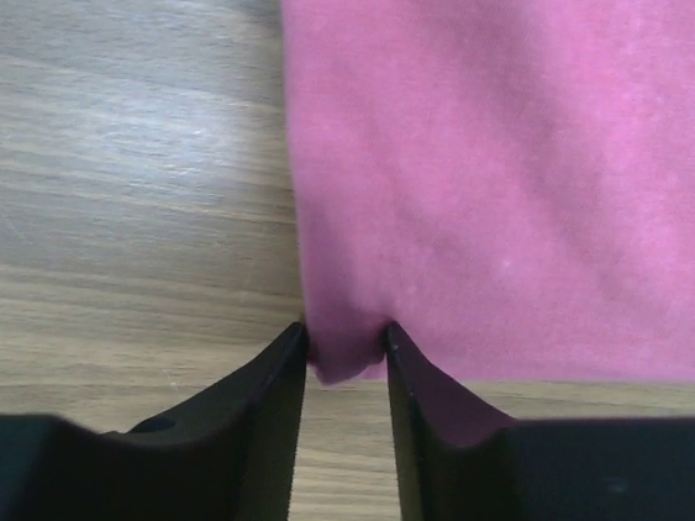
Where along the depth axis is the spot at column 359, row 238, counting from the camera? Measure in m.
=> ~0.135 meters
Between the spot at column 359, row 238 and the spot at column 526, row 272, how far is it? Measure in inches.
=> ~2.0 inches
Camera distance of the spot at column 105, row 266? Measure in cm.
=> ~13.8 centimeters
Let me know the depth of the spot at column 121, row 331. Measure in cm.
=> ~14.9 centimeters
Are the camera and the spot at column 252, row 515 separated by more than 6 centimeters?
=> yep
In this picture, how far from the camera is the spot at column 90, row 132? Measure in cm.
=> ~12.0 centimeters
